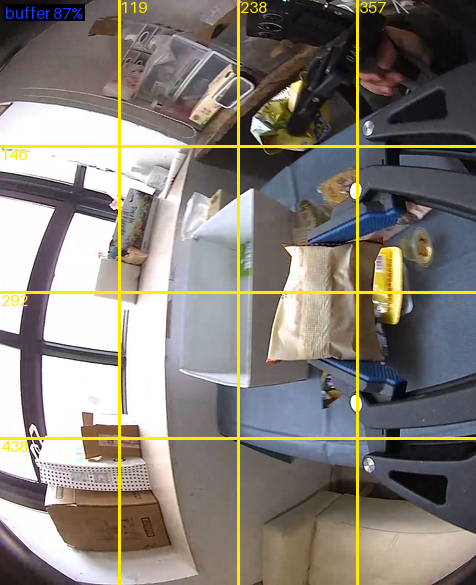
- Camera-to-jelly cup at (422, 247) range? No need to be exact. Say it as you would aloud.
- twenty centimetres
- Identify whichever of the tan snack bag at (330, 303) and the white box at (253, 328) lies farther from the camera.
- the white box
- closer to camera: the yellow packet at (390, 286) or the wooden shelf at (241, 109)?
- the yellow packet
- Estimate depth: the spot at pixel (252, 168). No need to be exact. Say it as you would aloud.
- eighty-seven centimetres
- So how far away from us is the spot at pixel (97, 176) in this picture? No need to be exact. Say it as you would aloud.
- seventy-five centimetres
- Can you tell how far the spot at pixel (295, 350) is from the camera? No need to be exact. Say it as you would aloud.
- ten centimetres
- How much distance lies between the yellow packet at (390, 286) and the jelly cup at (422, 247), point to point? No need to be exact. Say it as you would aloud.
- six centimetres
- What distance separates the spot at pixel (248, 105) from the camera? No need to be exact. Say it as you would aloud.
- forty-seven centimetres
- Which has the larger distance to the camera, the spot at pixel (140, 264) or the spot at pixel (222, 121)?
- the spot at pixel (140, 264)
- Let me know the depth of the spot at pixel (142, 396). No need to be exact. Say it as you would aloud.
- fifty-seven centimetres
